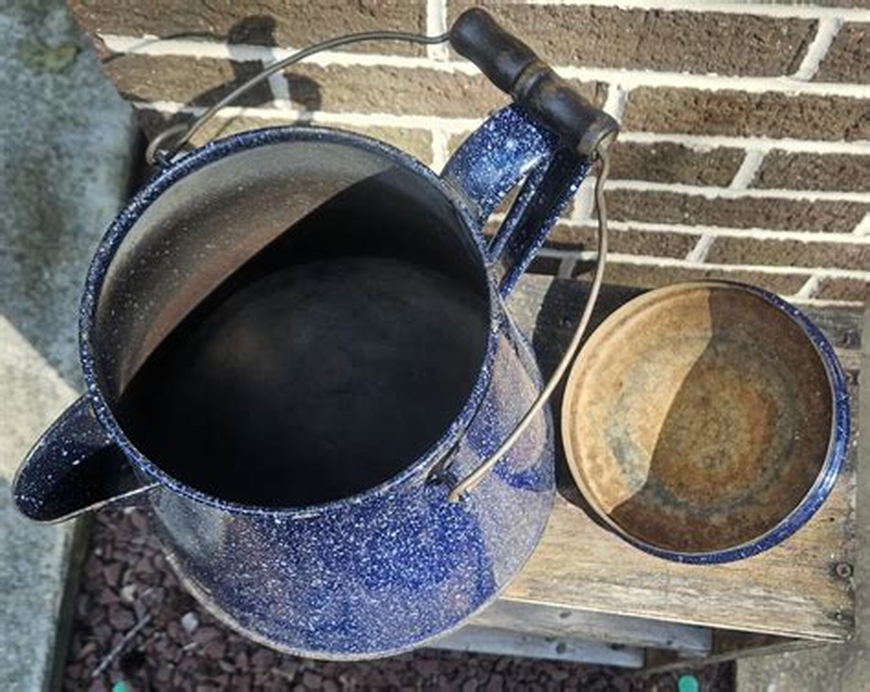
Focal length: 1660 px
Operator: Depth to the blue metal body at (386, 525), please. A rough figure will do. Don't use digits.
Robot: seven hundred thirty-two millimetres
Operator: Between the wire bail handle at (524, 92) and the surface at (628, 305), what's closest to the camera?
Robot: the wire bail handle at (524, 92)
Operator: The surface at (847, 78) or the pot rim at (182, 173): which one is nearer the camera?
Robot: the pot rim at (182, 173)
